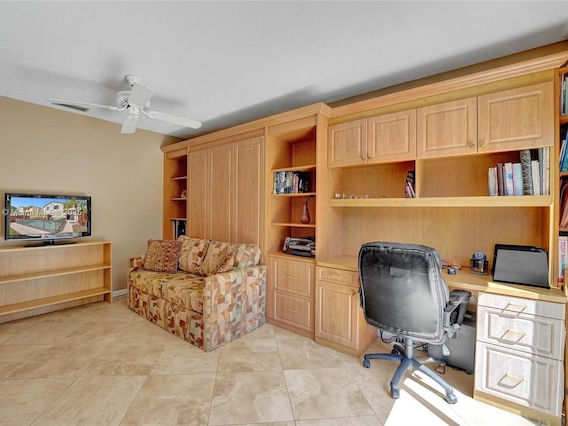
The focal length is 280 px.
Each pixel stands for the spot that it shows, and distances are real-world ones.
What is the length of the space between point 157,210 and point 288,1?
146 inches

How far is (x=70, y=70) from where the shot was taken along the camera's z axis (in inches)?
94.2

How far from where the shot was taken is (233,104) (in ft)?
10.7

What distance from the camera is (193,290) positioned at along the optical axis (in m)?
2.74

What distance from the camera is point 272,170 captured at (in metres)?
3.20

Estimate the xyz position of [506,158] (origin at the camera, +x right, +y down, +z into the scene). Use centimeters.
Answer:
(179, -44, 229)

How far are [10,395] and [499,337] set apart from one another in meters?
3.32

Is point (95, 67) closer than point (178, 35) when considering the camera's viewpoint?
No

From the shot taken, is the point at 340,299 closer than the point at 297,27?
No

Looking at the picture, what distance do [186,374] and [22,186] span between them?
2.95 metres

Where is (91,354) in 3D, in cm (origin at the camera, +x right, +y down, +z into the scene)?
(-170, 125, 237)

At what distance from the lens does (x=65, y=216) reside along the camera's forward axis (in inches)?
132

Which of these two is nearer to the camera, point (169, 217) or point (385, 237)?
point (385, 237)

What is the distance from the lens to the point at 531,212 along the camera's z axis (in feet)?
7.23

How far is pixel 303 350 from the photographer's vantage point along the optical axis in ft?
8.40

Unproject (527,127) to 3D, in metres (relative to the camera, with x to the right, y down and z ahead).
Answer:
(1.65, -0.58, 1.94)

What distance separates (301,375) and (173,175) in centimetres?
367

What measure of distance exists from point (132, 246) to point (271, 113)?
2853 mm

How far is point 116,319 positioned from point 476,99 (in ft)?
13.5

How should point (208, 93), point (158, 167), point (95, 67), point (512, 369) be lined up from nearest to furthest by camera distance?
point (512, 369)
point (95, 67)
point (208, 93)
point (158, 167)

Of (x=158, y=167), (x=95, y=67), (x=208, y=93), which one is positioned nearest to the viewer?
(x=95, y=67)

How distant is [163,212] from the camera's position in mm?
4535

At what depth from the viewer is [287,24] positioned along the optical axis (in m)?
1.85
